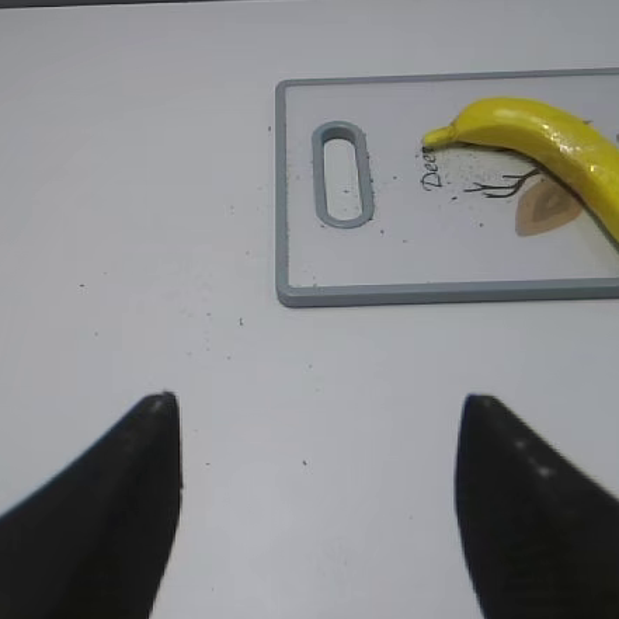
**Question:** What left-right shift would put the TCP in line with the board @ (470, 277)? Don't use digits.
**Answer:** right by ten centimetres

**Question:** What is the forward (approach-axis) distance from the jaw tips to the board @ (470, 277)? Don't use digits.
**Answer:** thirty centimetres

